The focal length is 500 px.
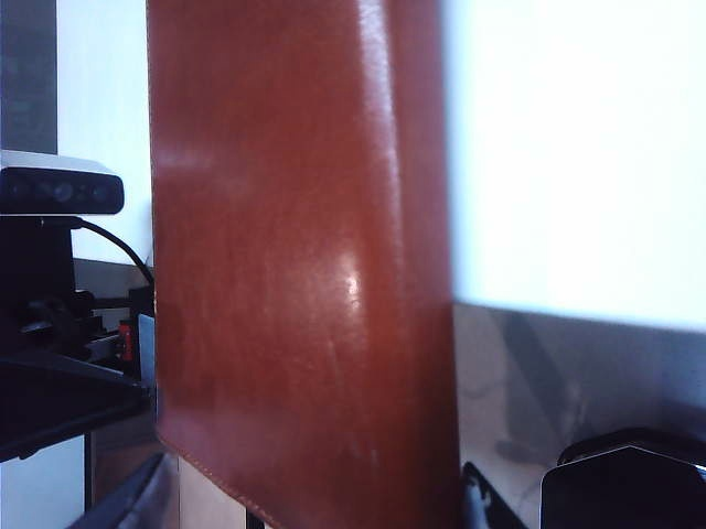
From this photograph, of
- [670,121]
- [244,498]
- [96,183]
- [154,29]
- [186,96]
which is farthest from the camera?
[96,183]

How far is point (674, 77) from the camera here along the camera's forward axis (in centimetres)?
7.0

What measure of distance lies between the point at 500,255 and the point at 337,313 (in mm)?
34

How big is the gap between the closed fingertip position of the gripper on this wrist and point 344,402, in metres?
0.012

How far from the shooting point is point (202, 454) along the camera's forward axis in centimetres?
16.5

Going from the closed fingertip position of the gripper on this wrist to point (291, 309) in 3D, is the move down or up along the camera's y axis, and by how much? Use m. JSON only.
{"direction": "up", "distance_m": 0.026}

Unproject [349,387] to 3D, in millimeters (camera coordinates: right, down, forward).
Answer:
(-2, 25, 100)

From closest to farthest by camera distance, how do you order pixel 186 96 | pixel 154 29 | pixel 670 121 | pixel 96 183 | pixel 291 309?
pixel 670 121 < pixel 291 309 < pixel 186 96 < pixel 154 29 < pixel 96 183

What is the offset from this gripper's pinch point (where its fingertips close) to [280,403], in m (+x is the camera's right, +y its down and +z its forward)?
(-0.010, -0.003, 0.026)

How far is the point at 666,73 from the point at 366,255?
0.179ft

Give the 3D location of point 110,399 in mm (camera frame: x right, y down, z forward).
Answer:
(-97, 53, 197)

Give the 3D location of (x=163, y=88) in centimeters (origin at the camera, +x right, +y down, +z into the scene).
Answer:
(-7.2, -6.4, 18.6)

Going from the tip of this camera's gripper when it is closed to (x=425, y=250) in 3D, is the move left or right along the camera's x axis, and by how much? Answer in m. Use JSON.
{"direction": "right", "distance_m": 0.022}

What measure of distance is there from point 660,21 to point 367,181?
51mm

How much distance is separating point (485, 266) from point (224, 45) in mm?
99

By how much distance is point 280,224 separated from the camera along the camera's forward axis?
4.71 inches

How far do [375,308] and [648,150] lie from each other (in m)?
0.051

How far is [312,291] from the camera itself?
0.109 metres

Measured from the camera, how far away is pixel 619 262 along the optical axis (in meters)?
0.078

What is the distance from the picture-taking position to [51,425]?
19.9 cm

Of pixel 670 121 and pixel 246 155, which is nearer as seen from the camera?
pixel 670 121

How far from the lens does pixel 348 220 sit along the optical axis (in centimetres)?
9.8

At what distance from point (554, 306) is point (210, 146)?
113mm

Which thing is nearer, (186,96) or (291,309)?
(291,309)

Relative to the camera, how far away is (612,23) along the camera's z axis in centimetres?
7.7

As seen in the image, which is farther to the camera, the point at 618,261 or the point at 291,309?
the point at 291,309

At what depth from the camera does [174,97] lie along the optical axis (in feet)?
0.581
